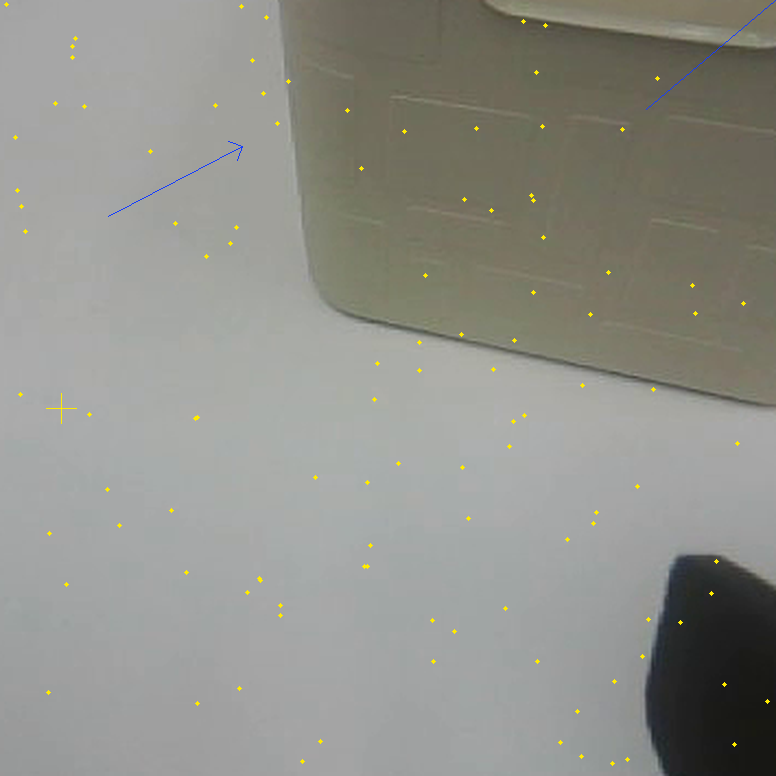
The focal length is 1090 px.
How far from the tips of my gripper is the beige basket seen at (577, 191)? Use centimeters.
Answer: ~28.1 centimeters.
